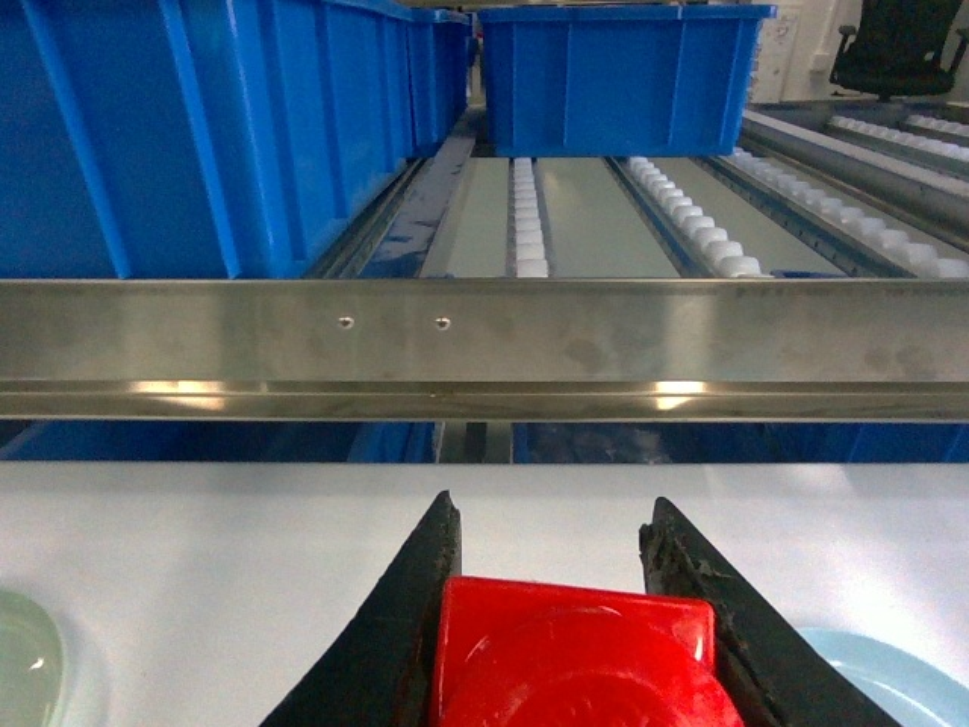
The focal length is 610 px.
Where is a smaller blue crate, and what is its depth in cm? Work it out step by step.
Position in the image: (573, 84)
Edge pixels: (487, 82), (749, 80)
Span in pixels = sqrt((749 - 487)**2 + (82 - 80)**2) = 262 px
Real span ~ 32.4 cm
Distance = focal length * real span / span in pixels = 610 * 32.4 / 262 = 75.4 cm
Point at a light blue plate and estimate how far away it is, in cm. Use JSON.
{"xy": [900, 682], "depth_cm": 33.2}
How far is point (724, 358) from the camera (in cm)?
36.0
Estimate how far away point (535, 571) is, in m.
0.396
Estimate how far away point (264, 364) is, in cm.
36.3
